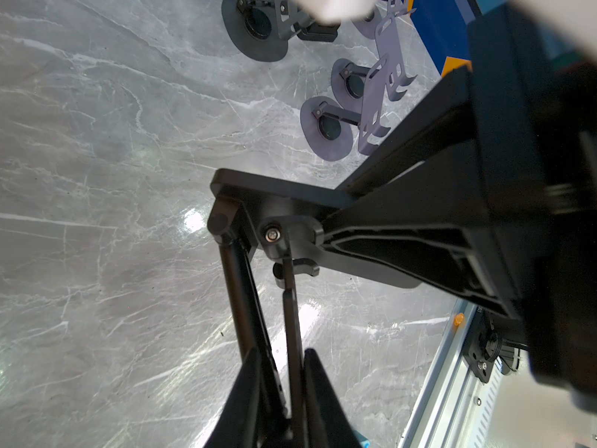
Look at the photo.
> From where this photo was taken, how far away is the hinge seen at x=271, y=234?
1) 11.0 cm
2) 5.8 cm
1
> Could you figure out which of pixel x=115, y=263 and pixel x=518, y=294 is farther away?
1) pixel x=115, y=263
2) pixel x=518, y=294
1
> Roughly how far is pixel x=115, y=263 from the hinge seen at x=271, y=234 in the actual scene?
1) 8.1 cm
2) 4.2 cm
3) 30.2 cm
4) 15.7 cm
4
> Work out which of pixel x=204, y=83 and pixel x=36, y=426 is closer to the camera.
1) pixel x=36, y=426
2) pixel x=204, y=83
1
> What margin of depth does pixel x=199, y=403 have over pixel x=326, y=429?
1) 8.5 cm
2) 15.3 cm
2
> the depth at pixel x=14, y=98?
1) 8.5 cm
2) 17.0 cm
2
